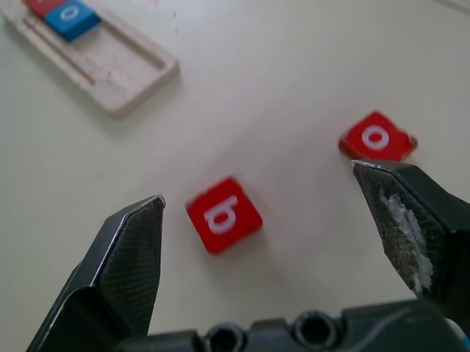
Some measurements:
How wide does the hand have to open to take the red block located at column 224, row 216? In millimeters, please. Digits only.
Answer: 30
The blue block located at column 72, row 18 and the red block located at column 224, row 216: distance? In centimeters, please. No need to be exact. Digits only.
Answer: 19
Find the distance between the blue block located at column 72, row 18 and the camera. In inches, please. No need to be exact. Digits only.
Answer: 8
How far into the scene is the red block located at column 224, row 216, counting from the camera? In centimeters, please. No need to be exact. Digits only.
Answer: 14
